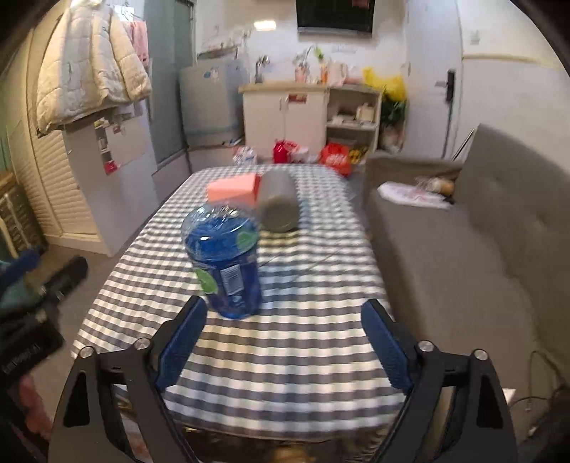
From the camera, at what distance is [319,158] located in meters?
1.793

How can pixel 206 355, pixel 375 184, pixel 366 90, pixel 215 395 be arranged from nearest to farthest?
pixel 215 395
pixel 206 355
pixel 375 184
pixel 366 90

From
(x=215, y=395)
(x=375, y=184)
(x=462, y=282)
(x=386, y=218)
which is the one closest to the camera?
(x=215, y=395)

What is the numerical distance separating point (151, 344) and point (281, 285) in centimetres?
20.0

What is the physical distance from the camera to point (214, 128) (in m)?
1.704

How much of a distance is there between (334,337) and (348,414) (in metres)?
0.082

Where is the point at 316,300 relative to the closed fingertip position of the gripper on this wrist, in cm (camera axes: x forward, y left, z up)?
(11.0, -3.4, -3.3)

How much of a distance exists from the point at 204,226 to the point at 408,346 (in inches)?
6.53

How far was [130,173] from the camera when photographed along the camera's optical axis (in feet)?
3.764

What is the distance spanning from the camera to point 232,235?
0.561 feet

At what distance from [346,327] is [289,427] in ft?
0.384

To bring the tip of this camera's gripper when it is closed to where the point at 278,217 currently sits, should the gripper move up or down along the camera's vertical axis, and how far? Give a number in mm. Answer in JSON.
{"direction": "up", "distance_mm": 68}

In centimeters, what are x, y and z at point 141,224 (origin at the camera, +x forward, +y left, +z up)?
(132.7, 102.1, 10.4)

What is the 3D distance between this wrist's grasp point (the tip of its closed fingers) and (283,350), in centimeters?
9.6

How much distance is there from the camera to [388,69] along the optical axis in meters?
1.529

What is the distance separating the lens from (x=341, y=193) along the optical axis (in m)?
0.446

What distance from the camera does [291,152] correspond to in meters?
1.566

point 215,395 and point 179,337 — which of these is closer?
point 179,337

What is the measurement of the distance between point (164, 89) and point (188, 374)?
2023 millimetres

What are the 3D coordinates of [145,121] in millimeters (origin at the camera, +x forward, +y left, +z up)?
(1199, 1020, 864)

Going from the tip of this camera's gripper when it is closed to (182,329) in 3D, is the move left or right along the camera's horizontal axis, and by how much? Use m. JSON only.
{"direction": "left", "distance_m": 0.044}

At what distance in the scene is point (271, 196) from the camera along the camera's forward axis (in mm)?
313

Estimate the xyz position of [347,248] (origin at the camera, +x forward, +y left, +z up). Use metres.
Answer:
(0.310, -0.091, -0.014)

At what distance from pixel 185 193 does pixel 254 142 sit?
157.5 cm

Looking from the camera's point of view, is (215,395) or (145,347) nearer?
(145,347)

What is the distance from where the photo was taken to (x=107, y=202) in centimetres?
97.3
